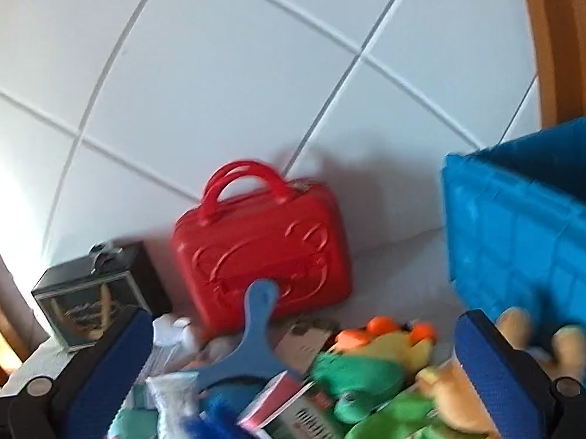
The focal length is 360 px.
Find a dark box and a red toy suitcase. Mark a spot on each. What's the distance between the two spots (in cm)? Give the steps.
Dark box: at (80, 295), depth ≈ 63.6 cm
Red toy suitcase: at (282, 233), depth ≈ 59.5 cm
Offset across the image ≈ 44.8 cm
Depth offset = 63.6 − 59.5 = 4.1 cm
Distance = √(offset across the image² + depth offset²) = √(44.8² + 4.1²) = 45.0 cm
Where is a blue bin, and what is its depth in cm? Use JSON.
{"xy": [570, 223], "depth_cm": 24.2}
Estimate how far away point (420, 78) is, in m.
0.718
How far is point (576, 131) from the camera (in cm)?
47.0
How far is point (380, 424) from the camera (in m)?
0.346
